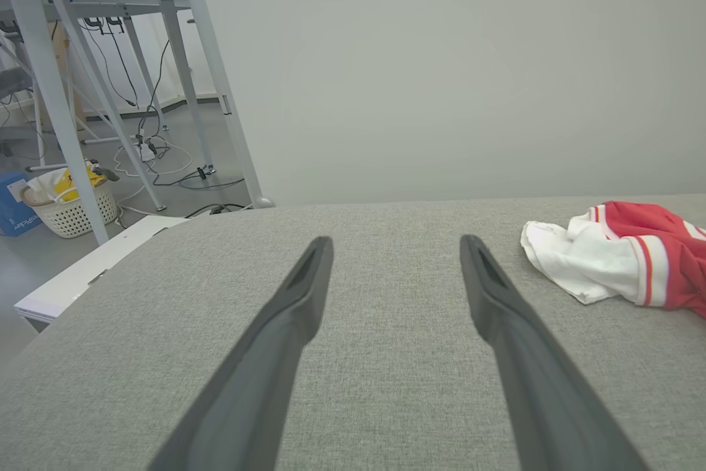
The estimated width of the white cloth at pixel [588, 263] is 10.2cm.
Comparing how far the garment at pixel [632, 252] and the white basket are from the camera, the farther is the white basket.
